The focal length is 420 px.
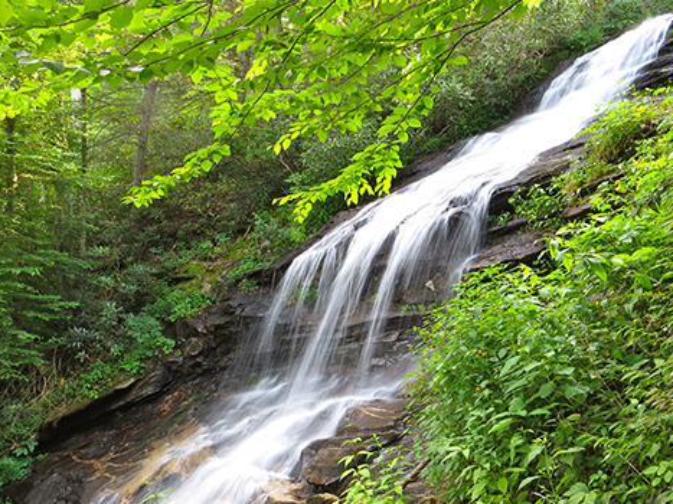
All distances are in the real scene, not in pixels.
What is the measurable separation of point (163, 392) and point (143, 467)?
6.60 feet

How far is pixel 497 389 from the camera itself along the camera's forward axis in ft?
8.24

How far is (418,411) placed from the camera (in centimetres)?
358

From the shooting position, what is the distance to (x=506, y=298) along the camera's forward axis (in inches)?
105

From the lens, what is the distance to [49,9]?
130 cm

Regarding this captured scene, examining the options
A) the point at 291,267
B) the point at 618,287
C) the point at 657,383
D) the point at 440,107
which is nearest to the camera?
the point at 657,383

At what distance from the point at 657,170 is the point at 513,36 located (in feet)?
30.7

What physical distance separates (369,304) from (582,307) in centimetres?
423

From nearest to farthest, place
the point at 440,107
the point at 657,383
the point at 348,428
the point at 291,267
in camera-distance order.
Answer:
the point at 657,383 < the point at 348,428 < the point at 291,267 < the point at 440,107

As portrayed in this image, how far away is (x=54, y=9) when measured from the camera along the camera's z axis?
1.32m

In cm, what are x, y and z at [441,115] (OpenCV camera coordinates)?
(274, -352, 1070)

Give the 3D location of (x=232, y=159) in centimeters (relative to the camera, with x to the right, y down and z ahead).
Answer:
(-305, -274, 1236)

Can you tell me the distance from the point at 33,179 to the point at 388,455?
7499 mm

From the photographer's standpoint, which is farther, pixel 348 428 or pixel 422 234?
pixel 422 234

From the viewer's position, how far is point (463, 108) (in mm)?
10539

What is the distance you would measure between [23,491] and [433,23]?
23.7 feet

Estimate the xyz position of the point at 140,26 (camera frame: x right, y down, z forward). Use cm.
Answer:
(-66, -76, 142)

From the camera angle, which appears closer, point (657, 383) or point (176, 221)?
point (657, 383)

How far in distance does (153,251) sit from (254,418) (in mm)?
6397

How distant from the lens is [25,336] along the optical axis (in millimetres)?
6462

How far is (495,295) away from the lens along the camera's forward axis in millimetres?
2817

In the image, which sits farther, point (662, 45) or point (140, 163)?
point (140, 163)

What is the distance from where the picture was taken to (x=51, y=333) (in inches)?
299
